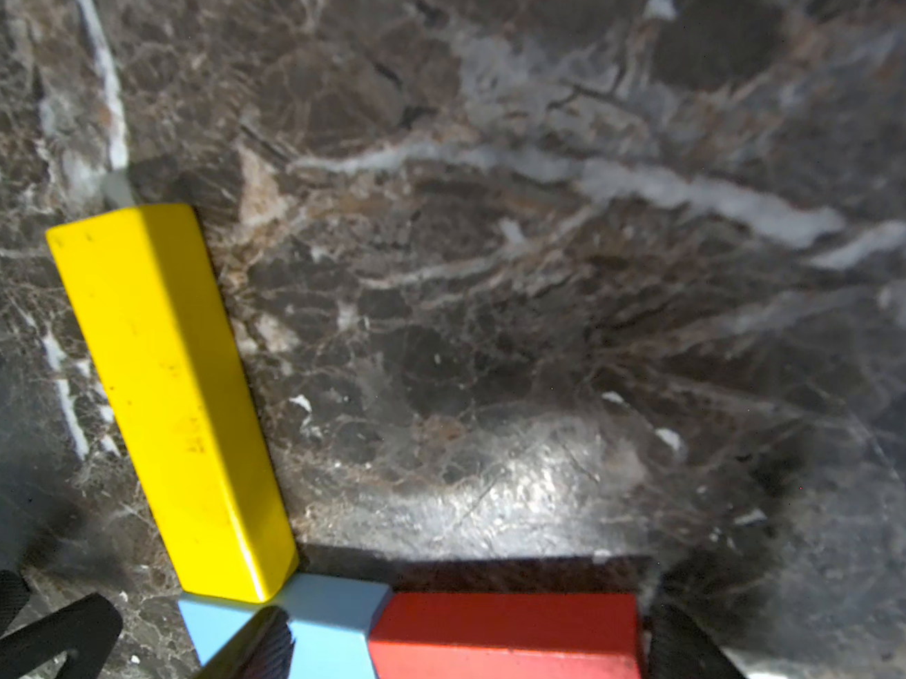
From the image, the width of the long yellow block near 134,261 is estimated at 0.033m.
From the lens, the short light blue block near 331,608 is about 0.114m away.
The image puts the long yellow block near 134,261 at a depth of 0.094m.
